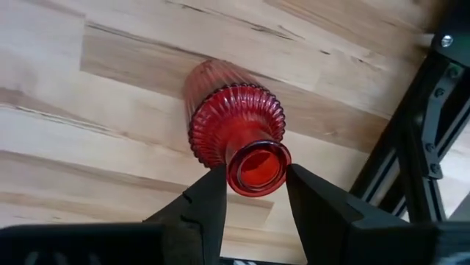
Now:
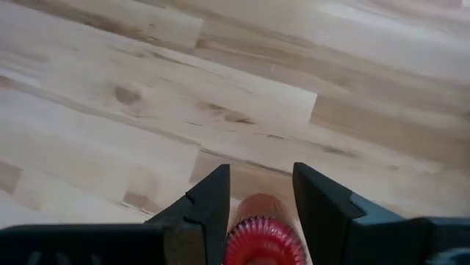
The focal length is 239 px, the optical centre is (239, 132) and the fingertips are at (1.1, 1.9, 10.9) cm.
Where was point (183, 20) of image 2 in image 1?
out of view
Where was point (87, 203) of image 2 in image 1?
out of view
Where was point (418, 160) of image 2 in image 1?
[350, 44]
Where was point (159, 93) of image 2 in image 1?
out of view
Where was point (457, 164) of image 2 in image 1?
[384, 51]
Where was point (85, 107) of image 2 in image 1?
out of view
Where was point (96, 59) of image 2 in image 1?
out of view
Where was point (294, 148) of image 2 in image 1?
[216, 25]
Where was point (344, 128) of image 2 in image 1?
[279, 0]
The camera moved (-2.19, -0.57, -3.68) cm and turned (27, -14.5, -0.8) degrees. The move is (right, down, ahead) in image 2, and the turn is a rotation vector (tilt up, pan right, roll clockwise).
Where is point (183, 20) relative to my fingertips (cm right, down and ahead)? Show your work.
In image 1: out of view, so can't triangulate
Depth ≈ 27.1 cm
Right of the camera ≈ -6.5 cm
Down from the camera ≈ -12.8 cm
From the fingertips = (right, down, depth) - fingertips = (-6.5, -12.8, 27.1) - (1.1, 1.9, 10.9) = (-7.6, -14.7, 16.2) cm
If I closed now, would that point be between the fingertips? no
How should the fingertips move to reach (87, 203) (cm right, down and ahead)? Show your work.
In image 1: out of view, so can't triangulate
Depth ≈ 26.5 cm
Right of the camera ≈ -17.1 cm
Down from the camera ≈ 8.0 cm
From the fingertips = (right, down, depth) - fingertips = (-17.1, 8.0, 26.5) - (1.1, 1.9, 10.9) = (-18.2, 6.1, 15.6) cm
If I closed now, would that point be between the fingertips? no
